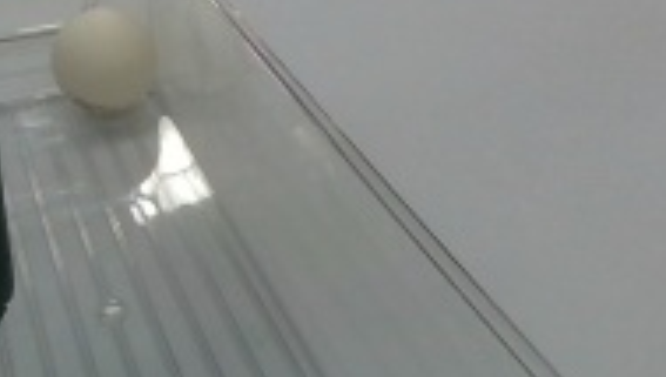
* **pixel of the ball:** (103,58)
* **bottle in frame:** No
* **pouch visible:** No
